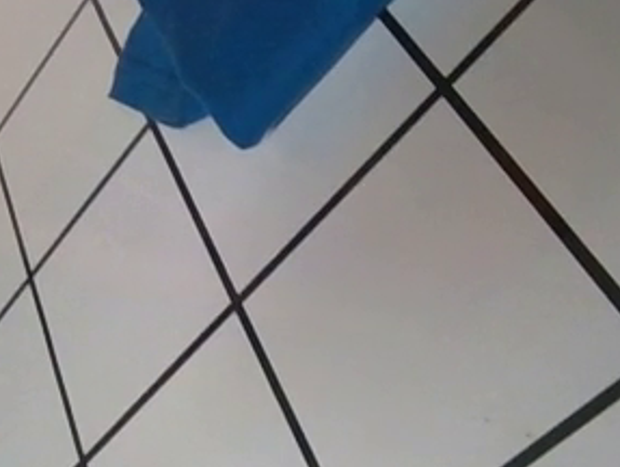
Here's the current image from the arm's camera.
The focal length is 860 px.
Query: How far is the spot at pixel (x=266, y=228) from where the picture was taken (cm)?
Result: 29.3
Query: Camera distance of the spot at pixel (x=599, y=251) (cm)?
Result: 21.5
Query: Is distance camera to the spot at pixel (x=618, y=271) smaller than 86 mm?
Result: No
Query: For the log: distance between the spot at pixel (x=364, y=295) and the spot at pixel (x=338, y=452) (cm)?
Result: 4.7
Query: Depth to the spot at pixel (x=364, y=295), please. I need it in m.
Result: 0.259
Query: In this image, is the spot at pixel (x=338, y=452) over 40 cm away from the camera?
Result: No
